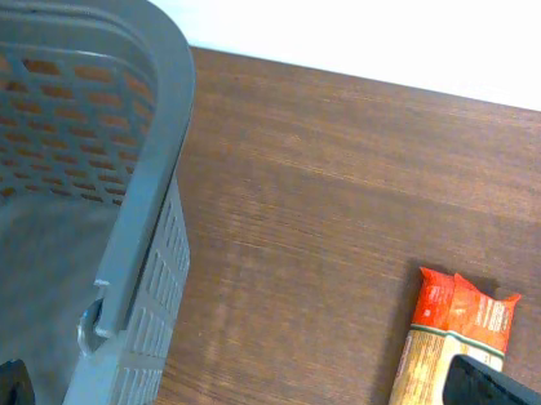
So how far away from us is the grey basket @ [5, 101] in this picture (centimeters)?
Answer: Around 31.4 cm
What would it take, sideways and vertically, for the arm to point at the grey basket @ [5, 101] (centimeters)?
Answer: 17.9 cm left / 2.4 cm up
